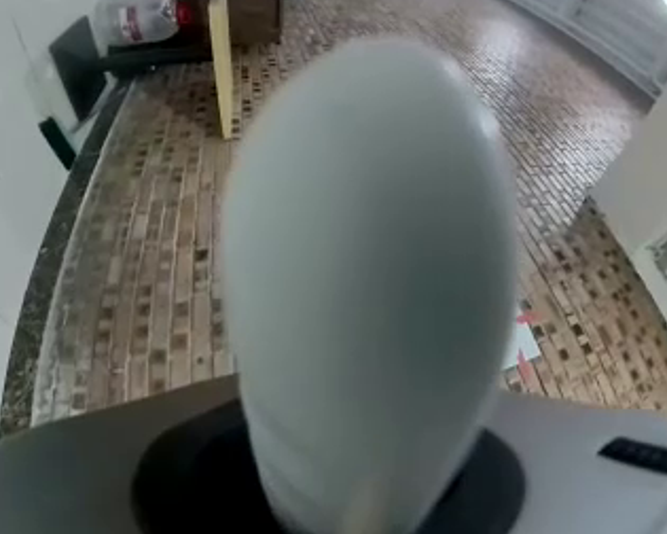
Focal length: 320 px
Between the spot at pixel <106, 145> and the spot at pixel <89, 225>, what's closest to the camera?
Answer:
spot at pixel <89, 225>
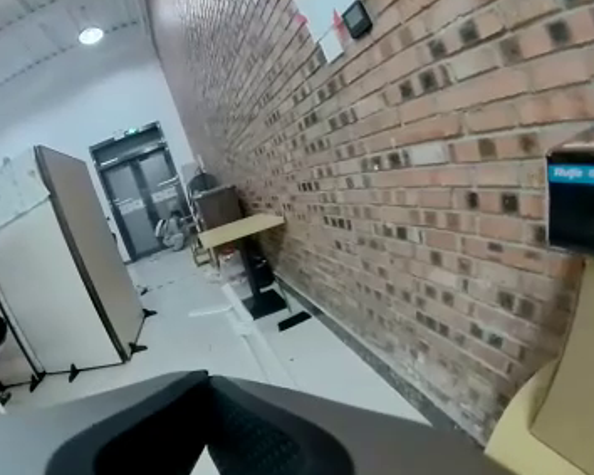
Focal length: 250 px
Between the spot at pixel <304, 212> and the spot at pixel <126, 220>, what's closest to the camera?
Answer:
spot at pixel <304, 212>
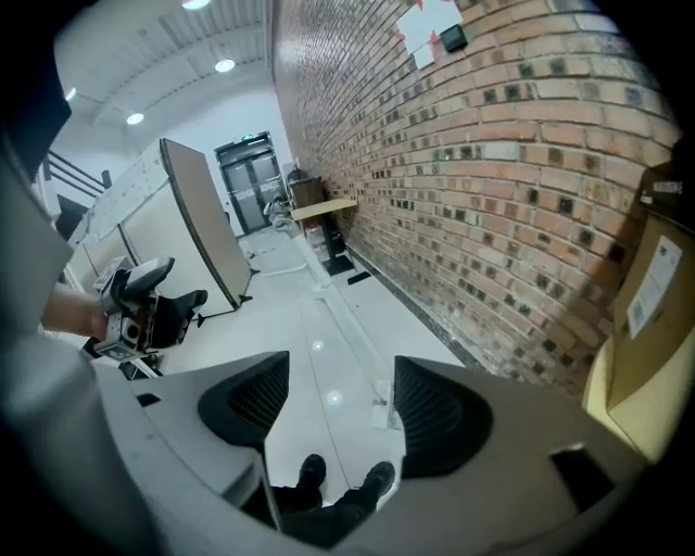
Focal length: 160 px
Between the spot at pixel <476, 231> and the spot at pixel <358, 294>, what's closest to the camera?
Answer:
spot at pixel <476, 231>
